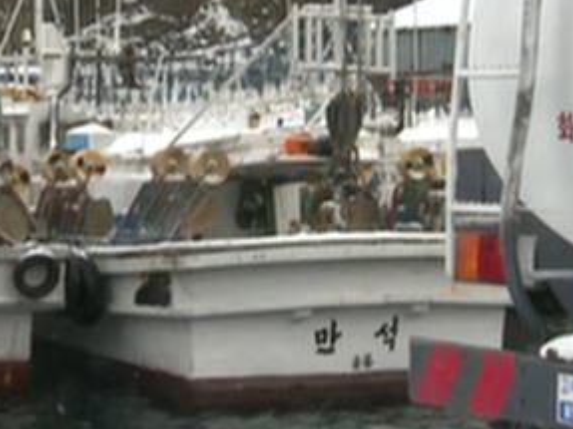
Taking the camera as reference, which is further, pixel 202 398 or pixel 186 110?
pixel 186 110

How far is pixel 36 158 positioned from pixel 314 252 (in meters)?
9.05

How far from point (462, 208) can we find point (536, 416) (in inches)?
31.6

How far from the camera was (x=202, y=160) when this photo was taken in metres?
19.4

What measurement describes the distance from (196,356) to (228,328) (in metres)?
0.39

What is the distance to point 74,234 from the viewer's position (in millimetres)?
19453

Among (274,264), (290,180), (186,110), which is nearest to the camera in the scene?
(274,264)

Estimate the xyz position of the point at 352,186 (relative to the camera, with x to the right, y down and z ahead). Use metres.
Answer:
(0.69, -0.29, 19.24)

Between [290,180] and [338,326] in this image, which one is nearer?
[338,326]

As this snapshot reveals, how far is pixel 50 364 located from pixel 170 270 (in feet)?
8.84

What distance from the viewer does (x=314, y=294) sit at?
1693 centimetres

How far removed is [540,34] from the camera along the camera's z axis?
5.26 meters

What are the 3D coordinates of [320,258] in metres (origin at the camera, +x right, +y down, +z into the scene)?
(0.31, 0.40, 16.80)

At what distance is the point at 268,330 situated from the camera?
17086 millimetres

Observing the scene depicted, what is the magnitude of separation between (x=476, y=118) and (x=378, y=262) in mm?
11152

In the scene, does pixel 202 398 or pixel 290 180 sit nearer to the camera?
pixel 202 398

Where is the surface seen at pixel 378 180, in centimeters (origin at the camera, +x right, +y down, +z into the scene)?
(98, -37, 1970)

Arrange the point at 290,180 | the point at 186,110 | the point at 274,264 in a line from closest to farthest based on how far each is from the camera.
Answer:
the point at 274,264
the point at 290,180
the point at 186,110

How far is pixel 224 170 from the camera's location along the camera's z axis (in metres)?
19.4

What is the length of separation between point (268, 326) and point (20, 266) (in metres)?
2.54

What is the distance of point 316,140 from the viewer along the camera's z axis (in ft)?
67.3

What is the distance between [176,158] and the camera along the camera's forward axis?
19578 millimetres

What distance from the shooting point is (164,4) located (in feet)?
213
